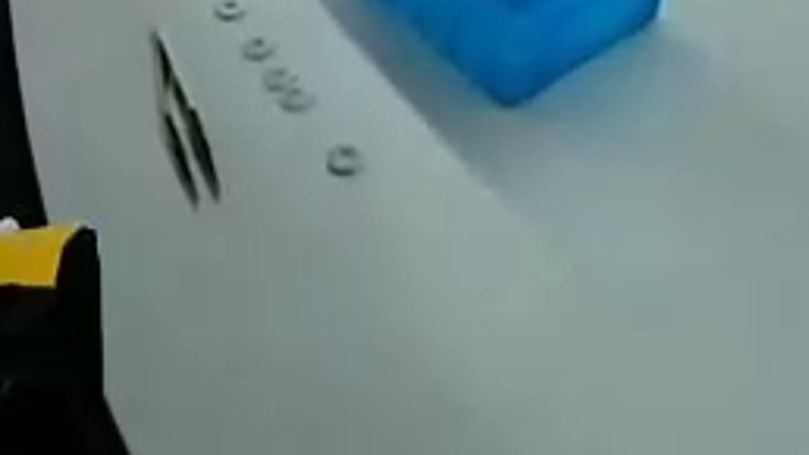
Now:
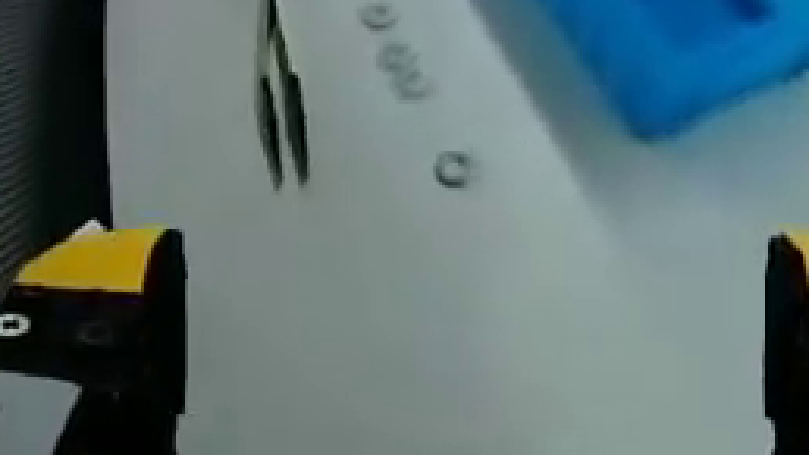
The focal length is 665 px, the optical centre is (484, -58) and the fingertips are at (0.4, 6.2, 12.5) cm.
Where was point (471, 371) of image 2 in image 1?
[387, 328]
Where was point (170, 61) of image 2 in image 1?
[84, 118]
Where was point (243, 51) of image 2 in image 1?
[145, 99]
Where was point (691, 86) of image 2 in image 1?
[538, 54]
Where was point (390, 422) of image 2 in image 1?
[323, 383]
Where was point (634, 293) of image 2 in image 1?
[521, 239]
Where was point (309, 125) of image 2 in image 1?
[213, 148]
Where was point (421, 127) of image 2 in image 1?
[309, 132]
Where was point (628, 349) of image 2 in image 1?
[525, 288]
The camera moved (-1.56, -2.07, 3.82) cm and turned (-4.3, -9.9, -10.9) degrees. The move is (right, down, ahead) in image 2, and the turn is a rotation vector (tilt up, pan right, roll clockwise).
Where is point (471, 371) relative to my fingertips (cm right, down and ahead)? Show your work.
In image 1: (387, 328)
Lens distortion: too large to triangulate
Depth ≈ 17.4 cm
Right of the camera ≈ -0.4 cm
Down from the camera ≈ 13.2 cm
Offset = (right, down, depth) − fingertips = (-0.4, 13.2, 17.4) − (0.4, 6.2, 12.5) = (-0.8, 7.0, 4.9) cm
Would closing now pinch that exact spot? no
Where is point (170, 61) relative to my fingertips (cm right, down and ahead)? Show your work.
In image 1: (84, 118)
Lens distortion: too large to triangulate
Depth ≈ 26.1 cm
Right of the camera ≈ -13.6 cm
Down from the camera ≈ 5.1 cm
Offset = (right, down, depth) − fingertips = (-13.6, 5.1, 26.1) − (0.4, 6.2, 12.5) = (-14.0, -1.1, 13.6) cm
Would closing now pinch that exact spot? no
